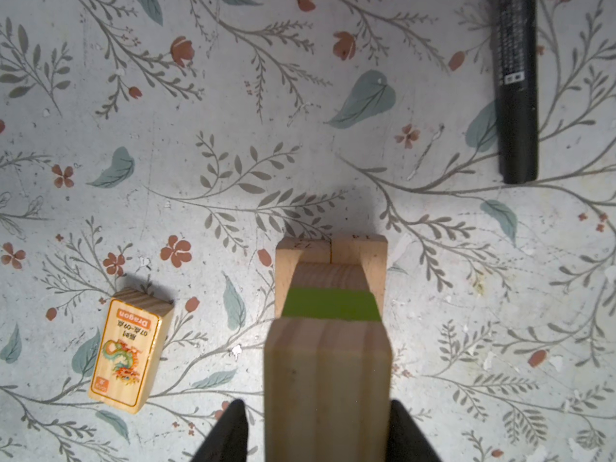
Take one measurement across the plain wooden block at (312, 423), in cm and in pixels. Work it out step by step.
Actual size ≈ 2.8 cm
Endpoints: (265, 423), (388, 423)
Apparent size = 388 - 265 = 123 px
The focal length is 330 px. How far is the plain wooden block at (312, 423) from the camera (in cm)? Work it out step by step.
Depth = focal length · actual size / apparent size = 330 · 2.8 / 123 = 7.5 cm
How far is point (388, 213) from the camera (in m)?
0.167
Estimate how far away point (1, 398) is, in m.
0.201
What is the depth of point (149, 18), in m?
0.154
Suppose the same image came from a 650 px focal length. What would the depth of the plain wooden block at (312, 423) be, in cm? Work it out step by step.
Depth = focal length · actual size / apparent size = 650 · 2.8 / 123 = 14.8 cm
